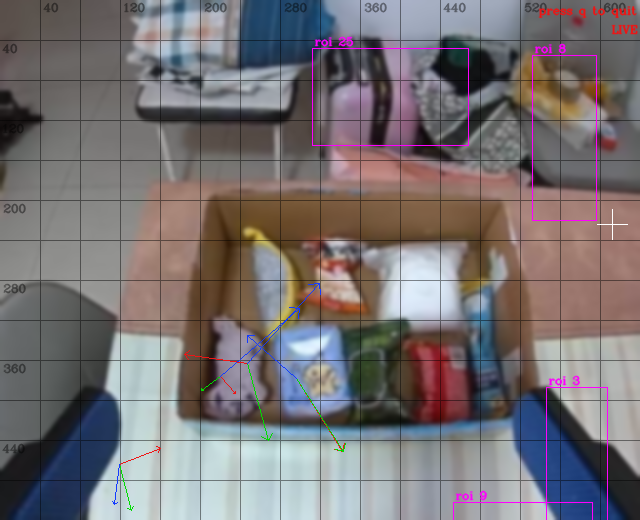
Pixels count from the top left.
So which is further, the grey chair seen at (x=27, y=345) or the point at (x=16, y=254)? the point at (x=16, y=254)
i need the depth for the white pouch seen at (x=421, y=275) 20.6 inches
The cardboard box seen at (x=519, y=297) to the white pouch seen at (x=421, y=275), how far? 4.4 inches
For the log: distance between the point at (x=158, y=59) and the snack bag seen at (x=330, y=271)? 36.2 inches
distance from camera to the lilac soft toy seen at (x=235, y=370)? 18.9 inches
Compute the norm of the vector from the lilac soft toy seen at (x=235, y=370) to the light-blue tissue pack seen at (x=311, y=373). 3.1 inches
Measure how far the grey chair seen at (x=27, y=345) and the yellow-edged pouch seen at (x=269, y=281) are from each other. 11.2 inches
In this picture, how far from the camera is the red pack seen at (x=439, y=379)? 18.9 inches
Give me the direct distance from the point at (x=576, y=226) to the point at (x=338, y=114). 27.3 inches
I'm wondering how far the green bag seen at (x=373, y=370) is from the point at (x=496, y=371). 5.5 inches
